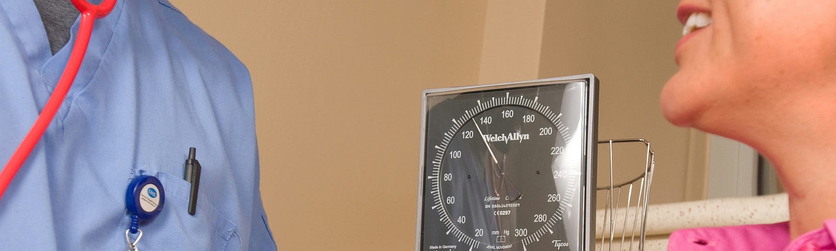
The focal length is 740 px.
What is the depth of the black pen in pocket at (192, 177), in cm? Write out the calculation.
Edge pixels: (194, 147), (189, 214)
Real size ≈ 7.8 cm
Apparent size = sqrt((194 - 189)^2 + (214 - 147)^2) = 67 px
Distance = focal length * real size / apparent size = 740 * 7.8 / 67 = 86.1 cm
